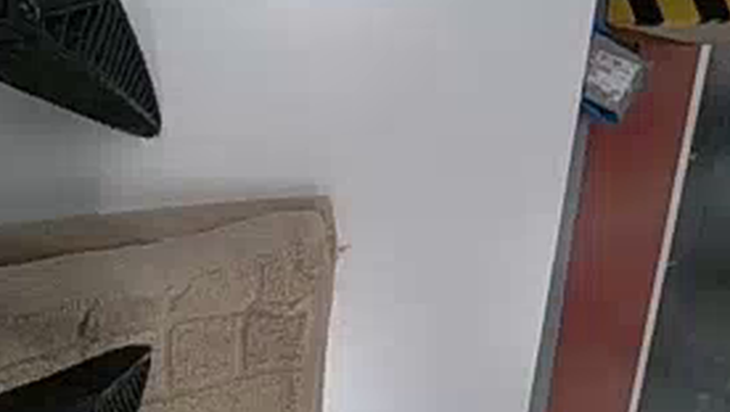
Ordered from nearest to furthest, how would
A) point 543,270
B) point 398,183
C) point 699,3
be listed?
1. point 398,183
2. point 543,270
3. point 699,3

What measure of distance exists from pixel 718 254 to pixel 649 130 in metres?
1.432

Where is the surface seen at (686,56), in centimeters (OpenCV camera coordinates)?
(133.1, -61.7, 239.9)

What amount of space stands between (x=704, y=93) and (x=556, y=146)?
2718mm

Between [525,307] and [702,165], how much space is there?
113.13 inches

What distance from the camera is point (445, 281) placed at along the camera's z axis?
1.051ft

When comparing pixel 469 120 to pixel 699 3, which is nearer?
pixel 469 120

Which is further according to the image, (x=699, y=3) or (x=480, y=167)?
(x=699, y=3)

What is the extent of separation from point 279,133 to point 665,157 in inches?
101.94

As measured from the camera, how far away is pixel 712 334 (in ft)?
11.586

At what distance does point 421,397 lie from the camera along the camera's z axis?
32.9cm

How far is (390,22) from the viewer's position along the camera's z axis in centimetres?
26.7

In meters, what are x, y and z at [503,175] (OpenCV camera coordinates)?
(0.080, -0.017, 0.333)

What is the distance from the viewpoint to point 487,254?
33.8 centimetres

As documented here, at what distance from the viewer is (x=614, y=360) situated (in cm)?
257.2

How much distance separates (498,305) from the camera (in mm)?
354

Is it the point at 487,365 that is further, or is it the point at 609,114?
the point at 609,114

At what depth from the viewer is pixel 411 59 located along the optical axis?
27.7cm

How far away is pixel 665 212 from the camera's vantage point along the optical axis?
2.597 m

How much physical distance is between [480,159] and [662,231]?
8.712 ft

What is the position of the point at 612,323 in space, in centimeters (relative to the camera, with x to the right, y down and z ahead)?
(107.8, 51.5, 246.8)

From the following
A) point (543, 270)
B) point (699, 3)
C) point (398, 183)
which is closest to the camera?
point (398, 183)

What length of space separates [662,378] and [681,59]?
173.2cm
